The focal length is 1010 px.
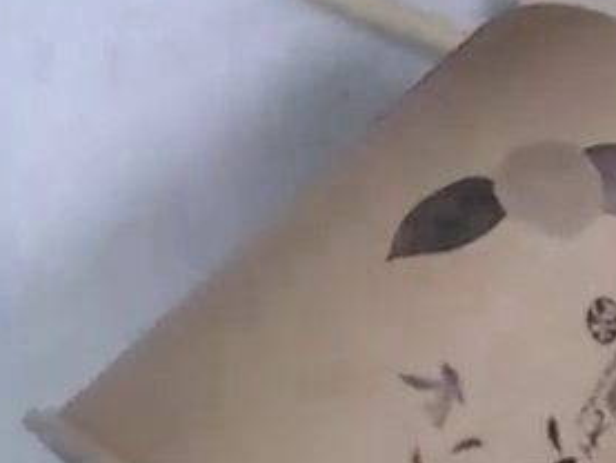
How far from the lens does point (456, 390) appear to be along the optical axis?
0.349 feet

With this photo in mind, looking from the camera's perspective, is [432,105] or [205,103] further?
[205,103]

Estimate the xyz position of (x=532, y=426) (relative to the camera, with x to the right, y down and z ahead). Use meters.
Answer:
(0.025, 0.021, 0.109)

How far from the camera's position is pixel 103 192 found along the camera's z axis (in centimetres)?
17.5

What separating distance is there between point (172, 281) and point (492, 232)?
7.3 centimetres

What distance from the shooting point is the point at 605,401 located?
0.12 metres

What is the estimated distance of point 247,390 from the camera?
4.21 inches

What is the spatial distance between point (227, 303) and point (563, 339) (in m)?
0.04

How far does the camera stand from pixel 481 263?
11.3 cm

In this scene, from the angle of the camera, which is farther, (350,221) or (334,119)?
(334,119)

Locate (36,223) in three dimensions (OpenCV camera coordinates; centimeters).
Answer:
(-4.6, -0.1, 17.6)

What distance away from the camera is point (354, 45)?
171 millimetres

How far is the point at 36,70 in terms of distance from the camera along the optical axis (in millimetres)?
178

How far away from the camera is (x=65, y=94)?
0.18 m

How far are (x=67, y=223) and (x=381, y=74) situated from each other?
5.9cm

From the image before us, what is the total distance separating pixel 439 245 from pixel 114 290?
77 millimetres

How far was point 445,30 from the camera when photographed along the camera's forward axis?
167 mm

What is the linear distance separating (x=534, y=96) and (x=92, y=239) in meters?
0.08

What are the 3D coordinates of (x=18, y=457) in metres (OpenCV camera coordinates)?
(-0.050, 0.039, 0.173)
